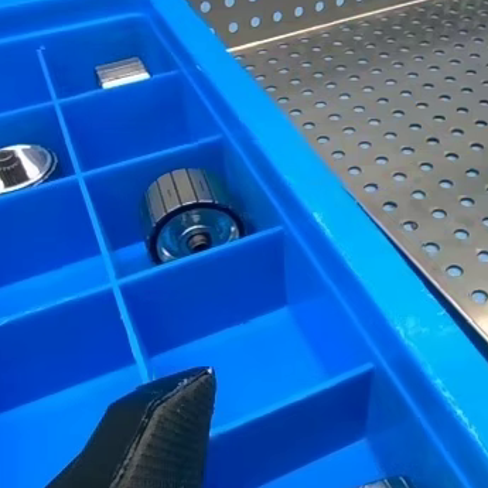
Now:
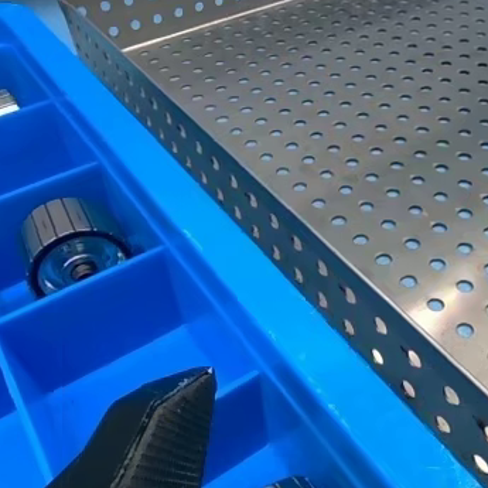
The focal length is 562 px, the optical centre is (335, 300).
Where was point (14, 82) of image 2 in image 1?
[146, 51]
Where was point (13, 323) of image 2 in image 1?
[134, 284]
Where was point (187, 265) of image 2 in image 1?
[309, 247]
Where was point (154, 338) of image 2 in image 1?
[258, 315]
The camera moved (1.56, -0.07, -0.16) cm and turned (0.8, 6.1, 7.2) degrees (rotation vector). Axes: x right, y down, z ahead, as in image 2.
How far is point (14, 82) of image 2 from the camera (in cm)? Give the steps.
In image 1: (146, 51)
Lens distortion: too large to triangulate
Depth ≈ 24.9 cm
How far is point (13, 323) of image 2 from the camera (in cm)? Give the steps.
In image 1: (134, 284)
Lens distortion: too large to triangulate
Depth ≈ 14.9 cm
